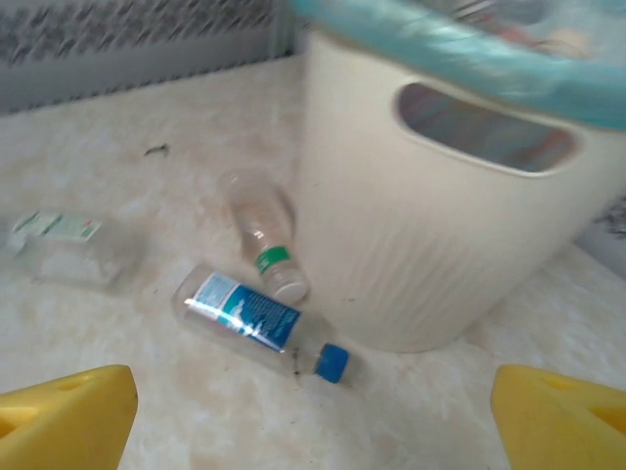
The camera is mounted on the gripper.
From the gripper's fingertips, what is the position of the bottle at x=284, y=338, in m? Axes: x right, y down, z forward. -0.025, 0.047, 0.226
